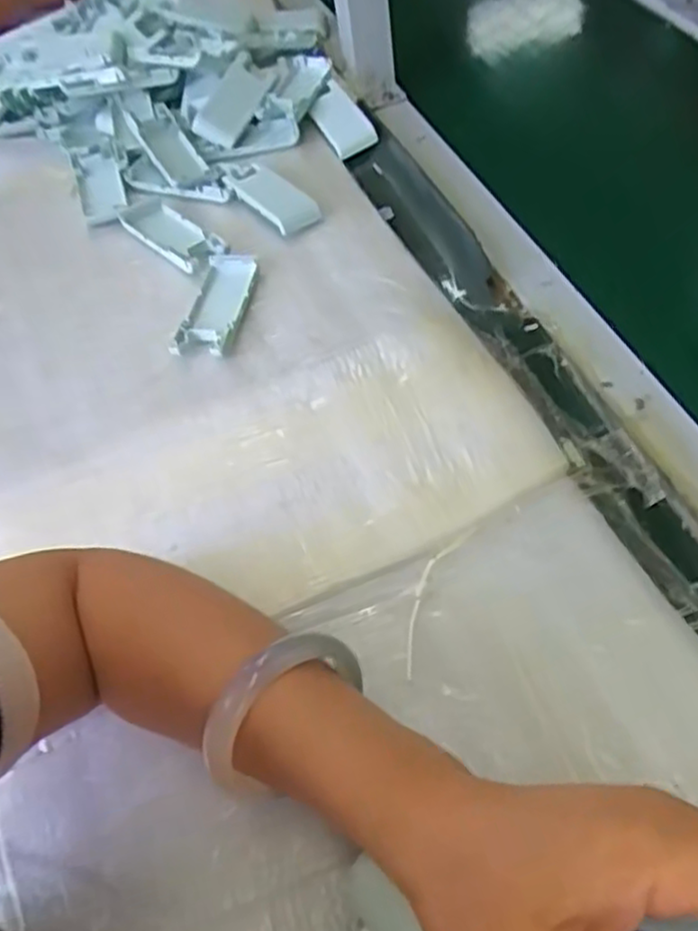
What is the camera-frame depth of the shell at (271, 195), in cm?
59.1
